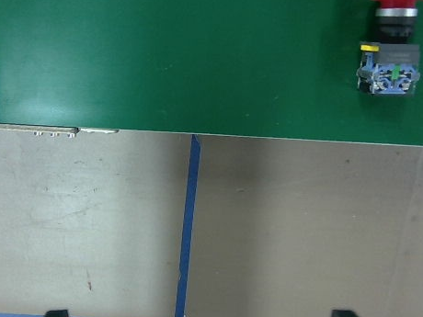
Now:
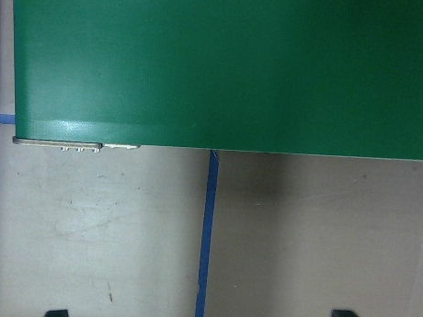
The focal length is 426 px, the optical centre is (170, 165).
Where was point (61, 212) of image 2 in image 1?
[36, 199]
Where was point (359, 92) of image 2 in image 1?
[344, 74]
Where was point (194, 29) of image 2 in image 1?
[174, 7]
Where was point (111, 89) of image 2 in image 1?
[87, 70]
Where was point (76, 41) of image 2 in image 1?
[49, 19]
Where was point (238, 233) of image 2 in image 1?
[220, 219]
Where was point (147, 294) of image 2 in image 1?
[127, 282]
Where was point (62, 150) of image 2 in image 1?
[35, 134]
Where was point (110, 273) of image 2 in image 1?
[89, 261]
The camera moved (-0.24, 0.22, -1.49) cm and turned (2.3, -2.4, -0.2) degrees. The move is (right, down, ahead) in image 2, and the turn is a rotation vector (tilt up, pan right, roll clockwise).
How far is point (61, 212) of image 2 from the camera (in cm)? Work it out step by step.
Same point in image 1: (36, 199)
Lens distortion: small
With the camera's turn undone = (36, 199) rotated by (-2.3, 2.4, 0.2) degrees = (55, 215)
Shift in x = 55 - 61 = -6 px, too small to triangulate
Estimated depth ≈ 46.6 cm
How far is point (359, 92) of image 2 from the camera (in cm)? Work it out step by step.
Same point in image 1: (344, 74)
Lens distortion: small
With the camera's turn undone = (344, 74) rotated by (-2.3, 2.4, 0.2) degrees = (364, 91)
Shift in x = 364 - 359 = 5 px, too small to triangulate
Estimated depth ≈ 37.1 cm
